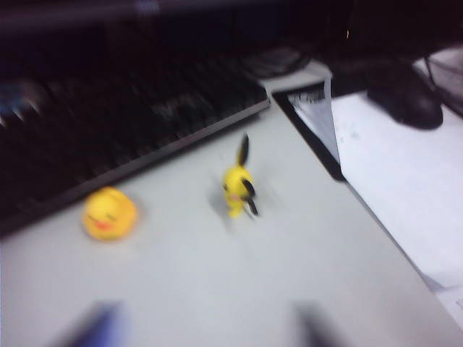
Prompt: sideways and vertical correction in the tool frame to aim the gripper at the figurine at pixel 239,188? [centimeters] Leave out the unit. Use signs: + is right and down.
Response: (0.9, 7.4)

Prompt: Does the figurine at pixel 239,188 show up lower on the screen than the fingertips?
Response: no

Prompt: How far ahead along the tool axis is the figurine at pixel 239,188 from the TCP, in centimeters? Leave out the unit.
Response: 18.7

